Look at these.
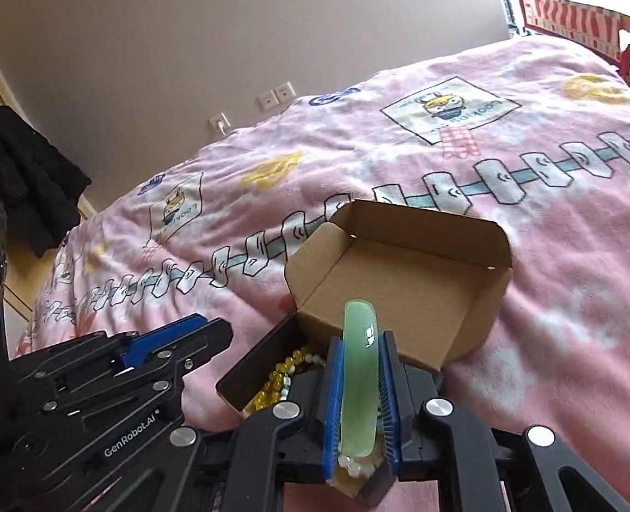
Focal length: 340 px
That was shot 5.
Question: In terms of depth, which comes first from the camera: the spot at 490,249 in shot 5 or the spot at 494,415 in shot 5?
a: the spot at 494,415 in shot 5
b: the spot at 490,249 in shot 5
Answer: a

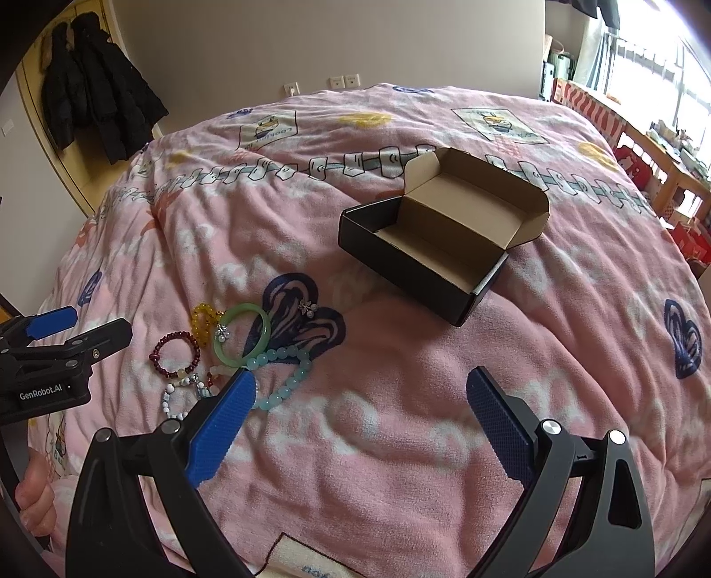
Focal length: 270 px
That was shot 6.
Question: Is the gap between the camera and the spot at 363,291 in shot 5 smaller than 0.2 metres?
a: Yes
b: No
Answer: b

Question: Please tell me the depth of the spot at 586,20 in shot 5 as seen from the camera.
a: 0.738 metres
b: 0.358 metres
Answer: a

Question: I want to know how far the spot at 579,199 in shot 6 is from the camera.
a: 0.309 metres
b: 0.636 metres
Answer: a

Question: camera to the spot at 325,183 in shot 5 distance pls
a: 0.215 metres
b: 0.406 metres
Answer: b

